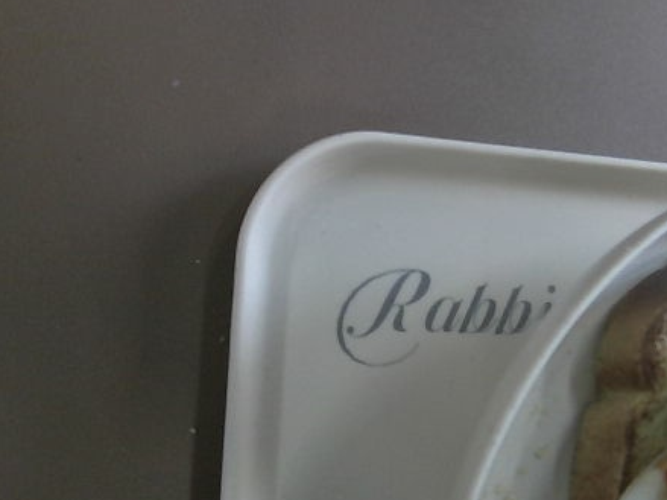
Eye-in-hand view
Using depth, how far is pixel (0, 250) from pixel (105, 359)?

~37 mm

What is the depth value of pixel (447, 248)?

~201 mm

Please tell me the depth of pixel (205, 452) as seen from the camera.

~189 mm

Based on this photo, what's the distance between pixel (205, 452) and pixel (527, 257)?

~106 mm

Let me know the depth of pixel (502, 362).

~204 mm

is pixel (105, 359) further away than 400 mm from cam
Return a boolean.

False

